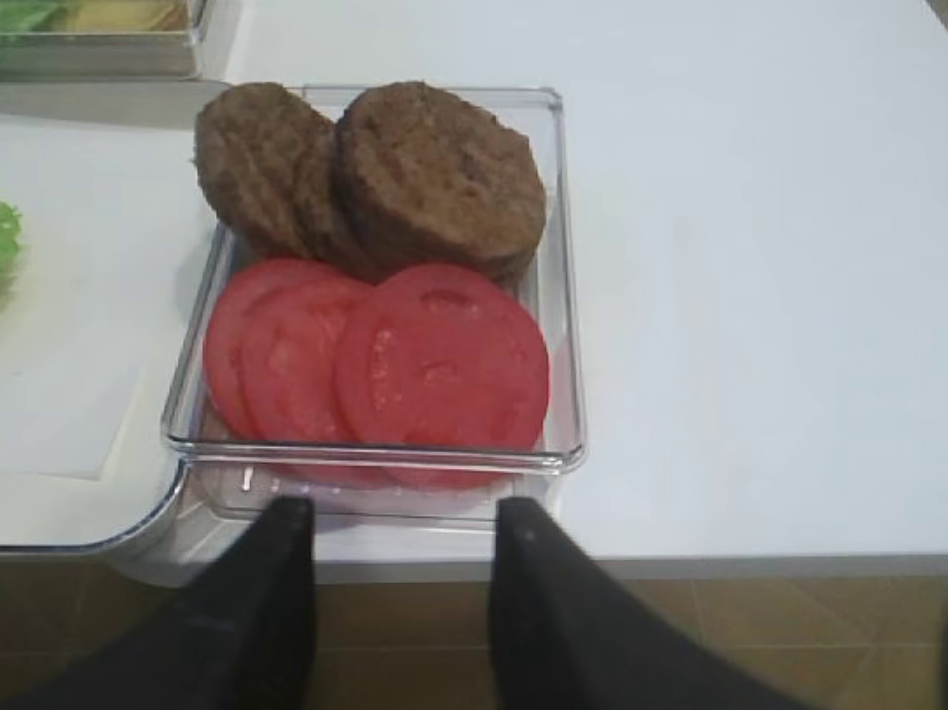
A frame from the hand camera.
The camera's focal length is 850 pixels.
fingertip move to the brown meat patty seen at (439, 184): Right 14 millimetres, then up 20 millimetres, then forward 228 millimetres
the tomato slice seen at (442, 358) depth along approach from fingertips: 180 millimetres
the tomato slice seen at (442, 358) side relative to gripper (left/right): Right
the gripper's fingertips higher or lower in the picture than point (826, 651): Higher
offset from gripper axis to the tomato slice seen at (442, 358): Right 14 millimetres, then down 34 millimetres
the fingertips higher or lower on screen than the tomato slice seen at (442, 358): Lower
